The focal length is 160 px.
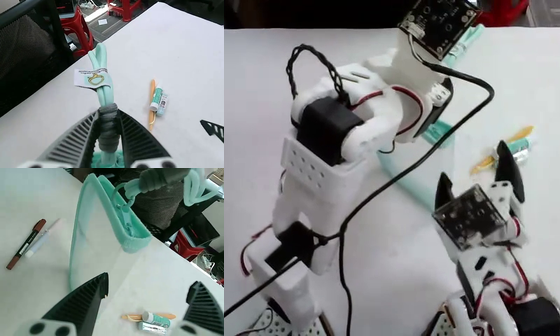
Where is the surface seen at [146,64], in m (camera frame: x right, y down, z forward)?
(0.104, -0.061, 0.485)

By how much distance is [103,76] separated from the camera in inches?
5.46

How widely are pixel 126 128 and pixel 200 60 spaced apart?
44.6 centimetres

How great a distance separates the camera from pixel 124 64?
0.495m

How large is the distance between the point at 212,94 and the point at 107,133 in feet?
1.232

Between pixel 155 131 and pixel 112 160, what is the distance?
0.253m

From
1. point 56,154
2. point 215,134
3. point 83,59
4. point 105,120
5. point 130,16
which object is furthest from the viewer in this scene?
point 130,16

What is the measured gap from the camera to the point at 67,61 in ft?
2.461

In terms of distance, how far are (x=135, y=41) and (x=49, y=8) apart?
0.298 metres

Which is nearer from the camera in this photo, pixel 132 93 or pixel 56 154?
pixel 56 154

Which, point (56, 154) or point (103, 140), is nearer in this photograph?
point (56, 154)

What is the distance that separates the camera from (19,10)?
16.64 inches

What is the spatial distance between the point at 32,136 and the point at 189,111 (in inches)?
15.55

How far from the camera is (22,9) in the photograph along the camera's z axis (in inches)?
16.77

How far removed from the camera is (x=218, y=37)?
50.5 centimetres

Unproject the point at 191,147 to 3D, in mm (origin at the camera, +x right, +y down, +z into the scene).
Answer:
(171, 135, 341)

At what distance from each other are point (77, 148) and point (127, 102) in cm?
33.6

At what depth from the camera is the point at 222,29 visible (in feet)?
1.712

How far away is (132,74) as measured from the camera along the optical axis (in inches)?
18.48

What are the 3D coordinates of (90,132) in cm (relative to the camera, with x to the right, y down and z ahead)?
(-1.5, 3.2, 10.5)

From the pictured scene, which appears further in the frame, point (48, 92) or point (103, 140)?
point (48, 92)

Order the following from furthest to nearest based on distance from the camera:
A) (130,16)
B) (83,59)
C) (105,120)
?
1. (130,16)
2. (83,59)
3. (105,120)

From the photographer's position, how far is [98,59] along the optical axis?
0.498ft
